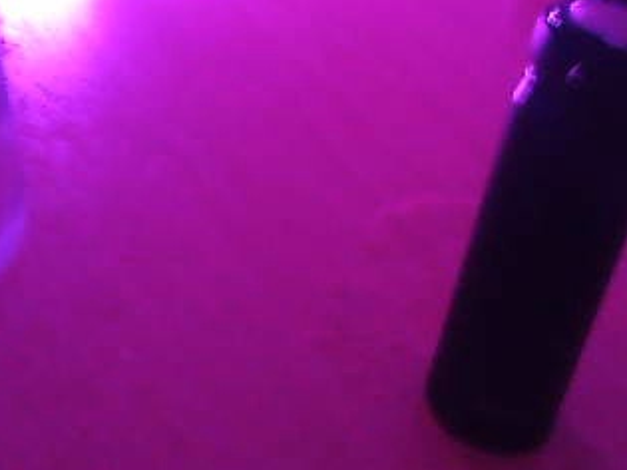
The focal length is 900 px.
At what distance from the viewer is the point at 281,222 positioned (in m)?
0.54

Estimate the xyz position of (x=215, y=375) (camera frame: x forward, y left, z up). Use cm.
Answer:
(43.4, 4.5, -6.4)

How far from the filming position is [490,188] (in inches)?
14.67

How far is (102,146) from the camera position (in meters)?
0.57

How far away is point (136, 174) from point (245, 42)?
219 millimetres

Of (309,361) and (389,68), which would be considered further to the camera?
(389,68)

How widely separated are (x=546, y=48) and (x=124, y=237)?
0.27 metres

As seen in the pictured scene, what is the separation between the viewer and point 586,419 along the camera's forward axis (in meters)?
0.45

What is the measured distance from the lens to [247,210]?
21.46 inches

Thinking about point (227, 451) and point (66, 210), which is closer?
point (227, 451)

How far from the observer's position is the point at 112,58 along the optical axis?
2.208 ft

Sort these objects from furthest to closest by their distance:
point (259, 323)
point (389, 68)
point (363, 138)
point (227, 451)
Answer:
point (389, 68) → point (363, 138) → point (259, 323) → point (227, 451)

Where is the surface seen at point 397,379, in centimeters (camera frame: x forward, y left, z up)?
(44.8, -4.1, -7.0)

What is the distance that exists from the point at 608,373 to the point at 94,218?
292 mm

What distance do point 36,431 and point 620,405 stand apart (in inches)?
10.81

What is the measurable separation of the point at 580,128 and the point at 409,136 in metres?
0.33

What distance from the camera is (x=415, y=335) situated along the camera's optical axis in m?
0.48

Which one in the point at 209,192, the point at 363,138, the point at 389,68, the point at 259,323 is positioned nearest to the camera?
the point at 259,323

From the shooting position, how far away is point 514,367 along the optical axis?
0.39 metres

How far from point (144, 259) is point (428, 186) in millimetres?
201

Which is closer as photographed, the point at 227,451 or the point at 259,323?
the point at 227,451

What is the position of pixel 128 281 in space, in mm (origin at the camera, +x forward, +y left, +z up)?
(478, 94, -23)

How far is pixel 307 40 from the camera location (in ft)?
2.48
